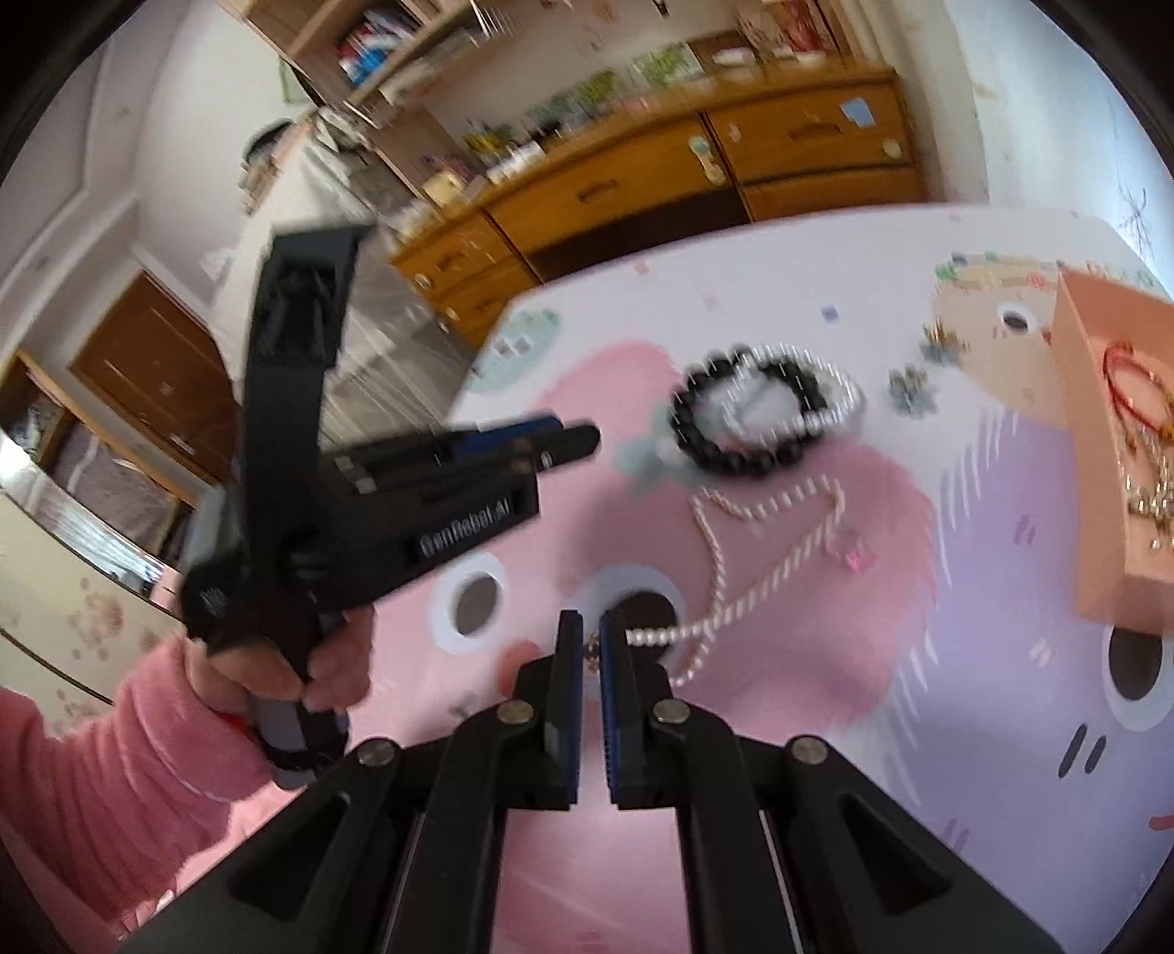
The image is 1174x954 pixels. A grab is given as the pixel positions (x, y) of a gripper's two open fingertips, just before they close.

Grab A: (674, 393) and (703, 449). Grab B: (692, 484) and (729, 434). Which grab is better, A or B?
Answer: B

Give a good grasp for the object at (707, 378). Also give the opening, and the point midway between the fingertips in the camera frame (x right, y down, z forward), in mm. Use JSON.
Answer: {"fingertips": [[771, 401], [834, 379]], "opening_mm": 38, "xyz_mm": [116, -62, 218]}

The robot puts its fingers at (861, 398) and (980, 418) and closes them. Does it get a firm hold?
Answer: No

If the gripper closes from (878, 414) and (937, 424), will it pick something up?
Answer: No

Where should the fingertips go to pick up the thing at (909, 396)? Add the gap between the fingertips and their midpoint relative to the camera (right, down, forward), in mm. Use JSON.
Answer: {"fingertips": [[850, 382], [966, 401]], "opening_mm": 67, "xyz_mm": [163, -59, 181]}

